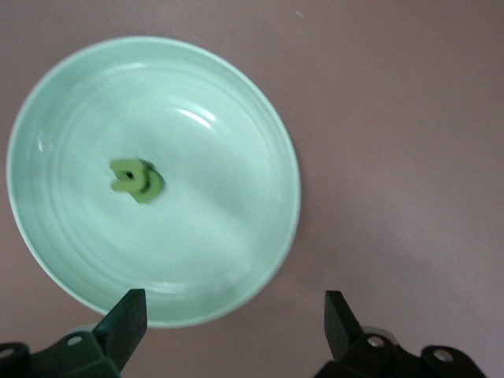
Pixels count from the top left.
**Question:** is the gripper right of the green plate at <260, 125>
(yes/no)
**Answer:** no

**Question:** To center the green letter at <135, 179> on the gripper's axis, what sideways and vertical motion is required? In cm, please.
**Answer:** 7.2 cm to the left, 6.7 cm up

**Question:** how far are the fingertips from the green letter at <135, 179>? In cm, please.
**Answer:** around 11.1 cm

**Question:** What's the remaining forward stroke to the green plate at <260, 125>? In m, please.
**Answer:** around 0.056 m

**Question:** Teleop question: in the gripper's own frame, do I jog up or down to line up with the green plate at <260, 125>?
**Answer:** up

